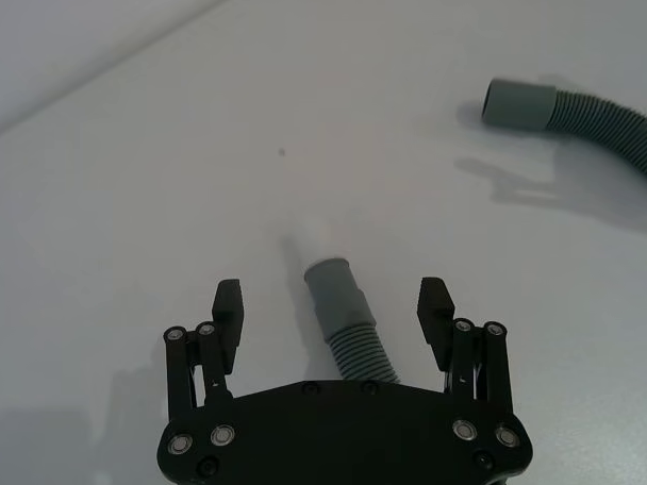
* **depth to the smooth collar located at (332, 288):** 8.2 inches
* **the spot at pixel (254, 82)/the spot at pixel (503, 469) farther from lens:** the spot at pixel (254, 82)
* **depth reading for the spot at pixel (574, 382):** 8.4 inches
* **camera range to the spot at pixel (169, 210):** 9.6 inches
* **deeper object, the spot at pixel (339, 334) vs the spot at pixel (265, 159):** the spot at pixel (265, 159)
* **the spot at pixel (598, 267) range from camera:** 9.8 inches
